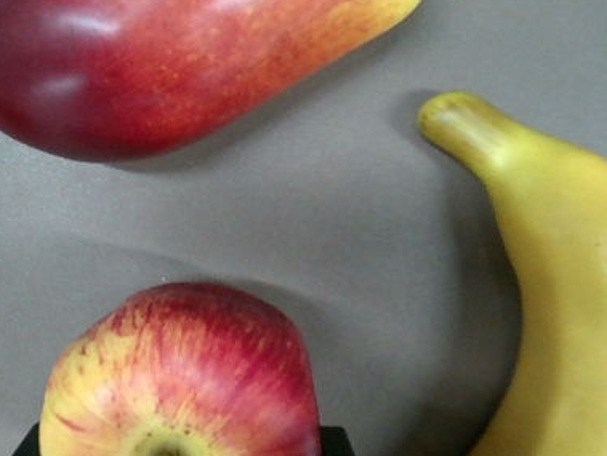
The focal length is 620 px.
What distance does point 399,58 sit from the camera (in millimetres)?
195

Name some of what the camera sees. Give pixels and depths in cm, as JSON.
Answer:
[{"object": "small streaked red apple", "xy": [184, 439], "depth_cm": 12.6}]

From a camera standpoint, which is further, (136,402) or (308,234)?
(308,234)

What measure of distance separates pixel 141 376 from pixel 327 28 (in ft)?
0.298

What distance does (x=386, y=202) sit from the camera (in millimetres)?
198

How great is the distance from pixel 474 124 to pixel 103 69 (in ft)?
0.343

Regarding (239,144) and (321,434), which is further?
(239,144)

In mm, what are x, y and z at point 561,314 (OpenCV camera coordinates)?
(68, 23, 174)

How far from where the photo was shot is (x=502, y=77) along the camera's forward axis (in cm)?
19.8

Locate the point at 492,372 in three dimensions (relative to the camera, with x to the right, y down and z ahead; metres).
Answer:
(0.060, 0.046, 0.206)

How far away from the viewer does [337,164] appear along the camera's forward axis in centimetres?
19.6

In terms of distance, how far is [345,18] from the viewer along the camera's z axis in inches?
5.94

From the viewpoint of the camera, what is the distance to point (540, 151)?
0.179 m

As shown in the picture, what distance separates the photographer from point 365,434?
0.204 metres

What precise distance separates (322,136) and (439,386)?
8.8 cm

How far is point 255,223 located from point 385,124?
5.0 centimetres

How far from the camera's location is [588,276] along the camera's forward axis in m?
0.170

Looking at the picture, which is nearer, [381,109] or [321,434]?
[321,434]
